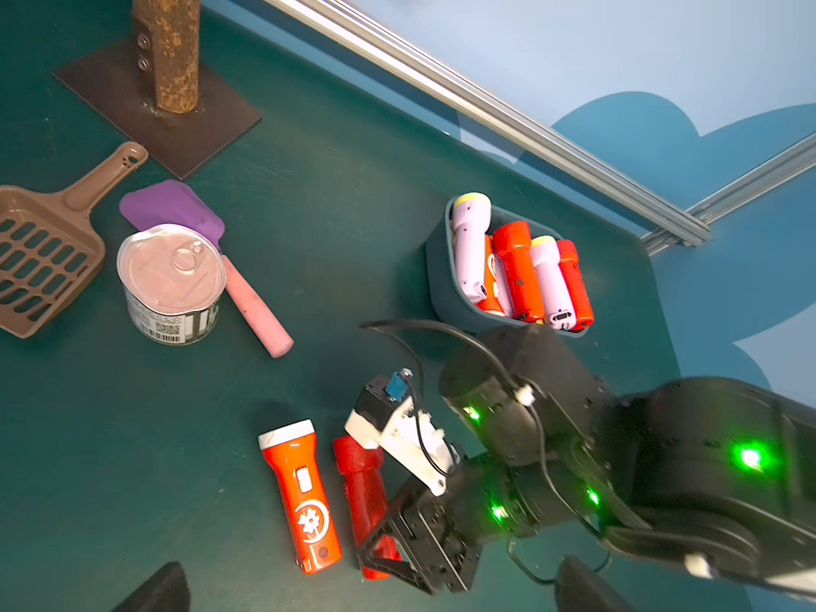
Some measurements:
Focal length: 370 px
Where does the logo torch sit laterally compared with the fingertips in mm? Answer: Left 56 millimeters
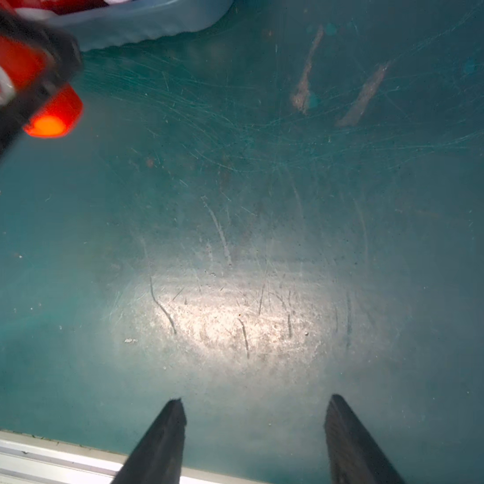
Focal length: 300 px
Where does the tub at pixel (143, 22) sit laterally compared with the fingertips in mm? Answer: Left 73 millimeters
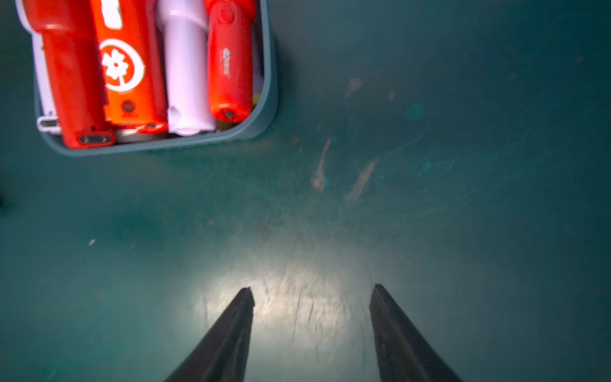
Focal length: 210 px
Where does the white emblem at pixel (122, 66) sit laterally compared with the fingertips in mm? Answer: Left 140 millimeters
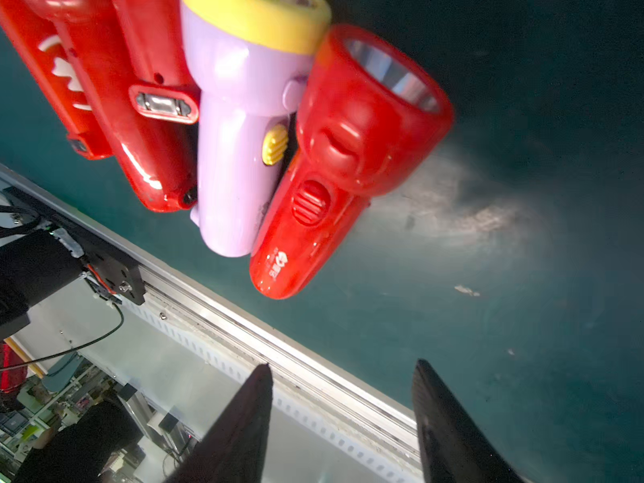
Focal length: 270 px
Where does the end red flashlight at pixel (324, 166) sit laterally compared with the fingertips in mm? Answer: Left 8 millimeters
